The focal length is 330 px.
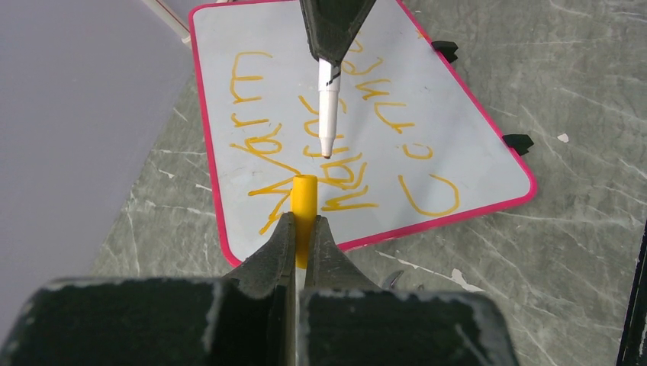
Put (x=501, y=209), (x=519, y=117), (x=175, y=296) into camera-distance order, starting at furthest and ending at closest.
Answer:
(x=519, y=117), (x=501, y=209), (x=175, y=296)

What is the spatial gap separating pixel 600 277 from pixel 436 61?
0.268 m

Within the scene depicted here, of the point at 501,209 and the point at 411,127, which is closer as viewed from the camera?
the point at 501,209

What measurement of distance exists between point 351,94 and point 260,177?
5.31 inches

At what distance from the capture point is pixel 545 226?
309mm

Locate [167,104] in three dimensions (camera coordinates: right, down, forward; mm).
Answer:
(-302, -158, 638)

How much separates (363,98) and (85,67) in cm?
45.8

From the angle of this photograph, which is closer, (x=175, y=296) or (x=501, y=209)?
(x=175, y=296)

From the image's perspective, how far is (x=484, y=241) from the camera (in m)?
0.328

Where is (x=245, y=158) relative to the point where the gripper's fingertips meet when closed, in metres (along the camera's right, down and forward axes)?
(-0.060, -0.040, 0.134)

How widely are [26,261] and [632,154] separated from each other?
79.2cm

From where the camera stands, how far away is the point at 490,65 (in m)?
0.390

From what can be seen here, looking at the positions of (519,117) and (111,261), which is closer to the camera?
(519,117)

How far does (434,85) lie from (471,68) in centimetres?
8.0

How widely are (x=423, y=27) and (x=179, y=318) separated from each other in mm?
503

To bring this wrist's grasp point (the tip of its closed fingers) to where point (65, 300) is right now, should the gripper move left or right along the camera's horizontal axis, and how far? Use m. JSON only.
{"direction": "left", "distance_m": 0.021}

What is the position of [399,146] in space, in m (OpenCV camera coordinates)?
(0.071, -0.036, 0.306)

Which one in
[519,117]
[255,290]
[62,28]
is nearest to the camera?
[255,290]

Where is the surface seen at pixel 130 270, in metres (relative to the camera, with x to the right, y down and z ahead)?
(-0.317, 0.140, 0.538)

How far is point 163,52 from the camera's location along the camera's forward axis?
60.7cm

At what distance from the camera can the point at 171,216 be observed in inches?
21.23

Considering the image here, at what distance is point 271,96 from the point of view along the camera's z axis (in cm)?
32.7

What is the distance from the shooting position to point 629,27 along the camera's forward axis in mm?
339

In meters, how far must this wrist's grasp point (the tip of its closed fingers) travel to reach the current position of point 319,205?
0.115

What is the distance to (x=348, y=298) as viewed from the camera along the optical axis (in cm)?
3.5

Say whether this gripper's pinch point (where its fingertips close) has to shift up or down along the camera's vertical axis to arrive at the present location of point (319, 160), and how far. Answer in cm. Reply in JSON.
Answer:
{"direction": "up", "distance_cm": 3.9}

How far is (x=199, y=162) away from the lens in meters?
0.556
